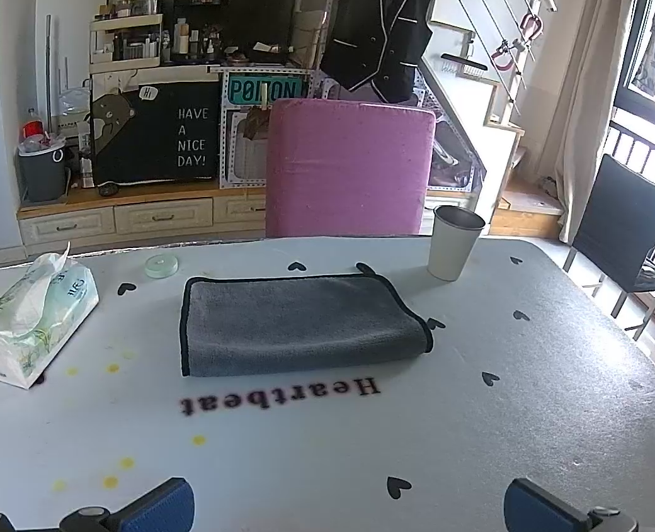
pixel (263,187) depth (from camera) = 2.27 m.
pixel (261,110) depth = 2.05 m.
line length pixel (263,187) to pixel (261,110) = 0.40 m.
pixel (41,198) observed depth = 2.01 m.
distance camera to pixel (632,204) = 1.61 m.
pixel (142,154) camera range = 2.08 m.
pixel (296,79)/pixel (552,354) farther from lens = Pixel (296,79).
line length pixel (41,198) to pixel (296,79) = 1.33 m.
